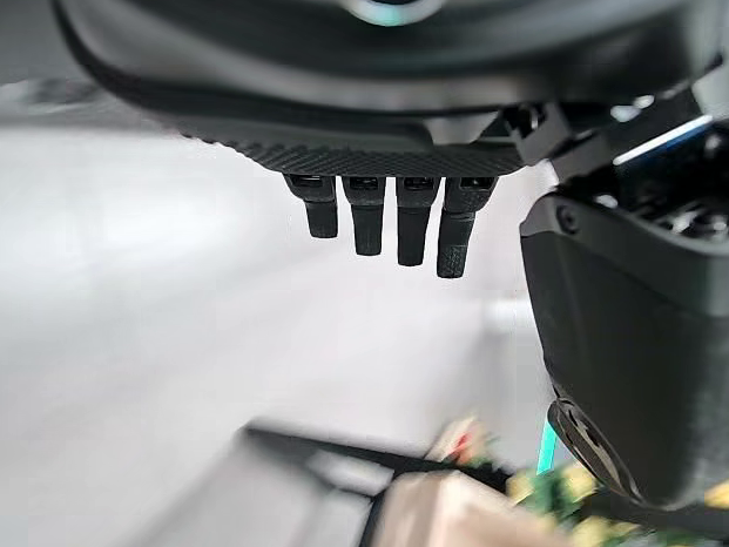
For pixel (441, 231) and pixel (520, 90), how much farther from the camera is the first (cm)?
about 10.5 cm
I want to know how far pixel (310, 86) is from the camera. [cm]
about 5.2 cm
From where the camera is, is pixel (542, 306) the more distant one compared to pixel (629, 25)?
yes
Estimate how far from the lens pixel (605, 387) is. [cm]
about 6.7 cm
